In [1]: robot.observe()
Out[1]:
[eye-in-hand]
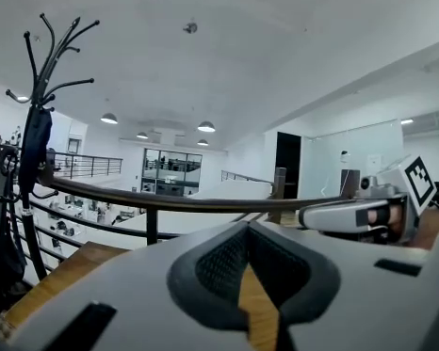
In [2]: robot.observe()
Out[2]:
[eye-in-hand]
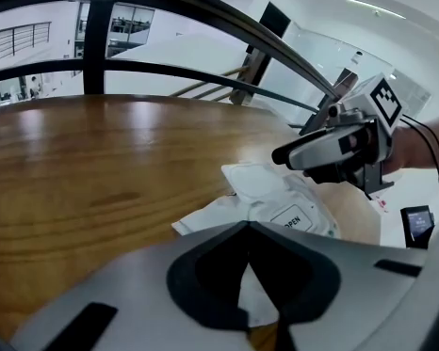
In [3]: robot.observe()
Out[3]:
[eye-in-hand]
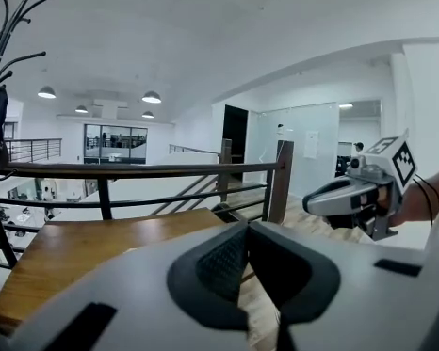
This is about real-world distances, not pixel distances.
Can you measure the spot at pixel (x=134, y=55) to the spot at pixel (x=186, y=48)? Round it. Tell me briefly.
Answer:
Looks like 151 cm.
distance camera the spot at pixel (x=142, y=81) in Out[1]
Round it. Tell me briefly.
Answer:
Depth: 365 cm.
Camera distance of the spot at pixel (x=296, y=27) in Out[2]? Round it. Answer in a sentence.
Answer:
Its depth is about 212 cm.
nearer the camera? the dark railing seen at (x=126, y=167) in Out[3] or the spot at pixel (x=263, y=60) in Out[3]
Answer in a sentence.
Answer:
The dark railing seen at (x=126, y=167) in Out[3] is nearer.
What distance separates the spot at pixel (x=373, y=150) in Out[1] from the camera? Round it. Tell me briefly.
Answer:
Somewhere near 193 cm.
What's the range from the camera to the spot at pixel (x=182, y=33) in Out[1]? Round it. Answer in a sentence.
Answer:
It's roughly 194 cm from the lens.
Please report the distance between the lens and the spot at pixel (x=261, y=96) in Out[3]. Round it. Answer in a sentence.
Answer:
It's 409 cm away.
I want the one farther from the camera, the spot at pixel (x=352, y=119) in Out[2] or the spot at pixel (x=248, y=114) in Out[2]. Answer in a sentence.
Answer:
I think the spot at pixel (x=248, y=114) in Out[2].
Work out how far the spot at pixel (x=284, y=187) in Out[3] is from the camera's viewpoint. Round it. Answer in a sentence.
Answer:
The spot at pixel (x=284, y=187) in Out[3] sits about 160 cm away.
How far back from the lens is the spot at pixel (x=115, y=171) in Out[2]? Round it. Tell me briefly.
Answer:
17 cm.
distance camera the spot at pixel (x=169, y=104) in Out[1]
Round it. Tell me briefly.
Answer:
Approximately 476 cm.
